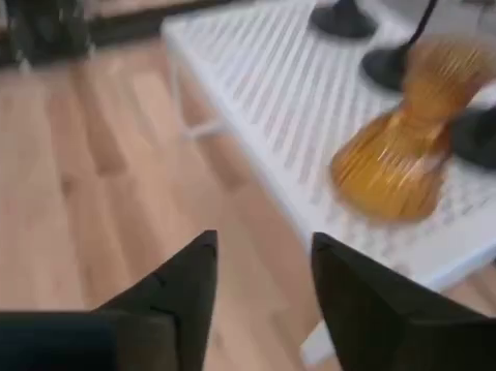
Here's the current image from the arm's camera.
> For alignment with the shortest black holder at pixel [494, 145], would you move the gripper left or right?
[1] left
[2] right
[2]
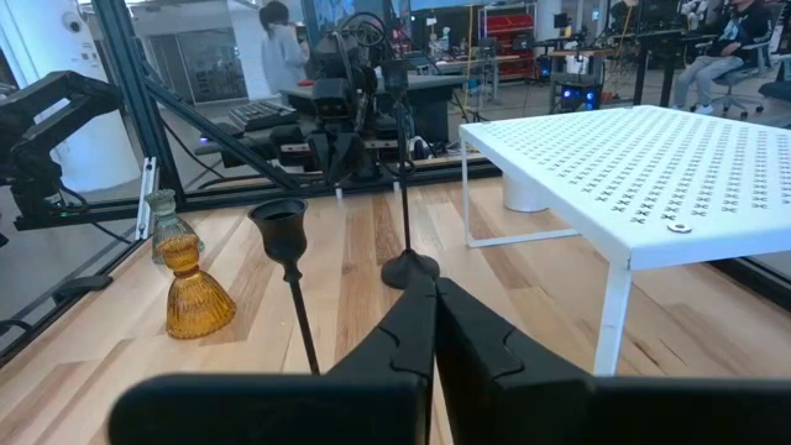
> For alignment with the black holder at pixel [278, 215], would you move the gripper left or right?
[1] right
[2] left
[2]
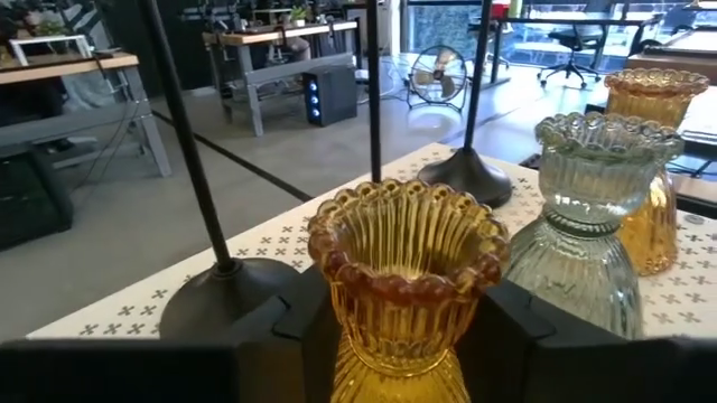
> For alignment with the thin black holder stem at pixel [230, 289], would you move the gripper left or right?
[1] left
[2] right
[1]
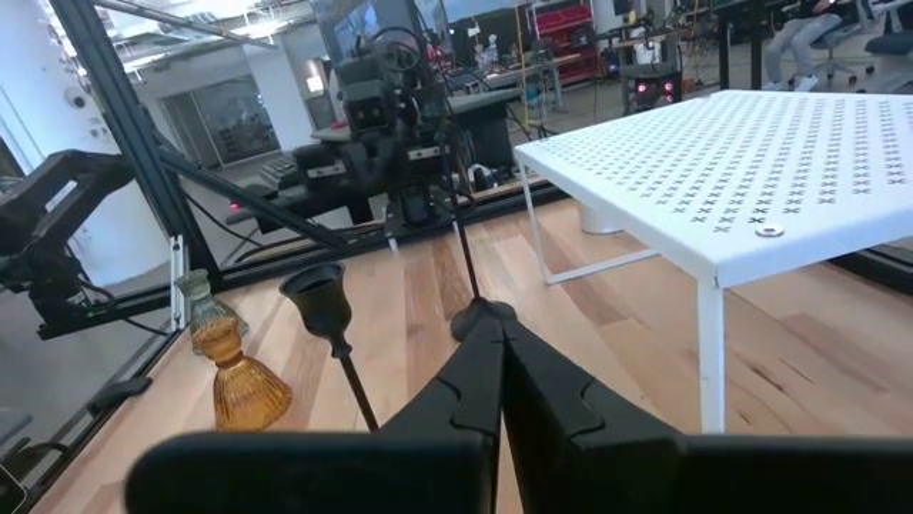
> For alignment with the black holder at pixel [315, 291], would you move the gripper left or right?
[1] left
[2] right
[1]
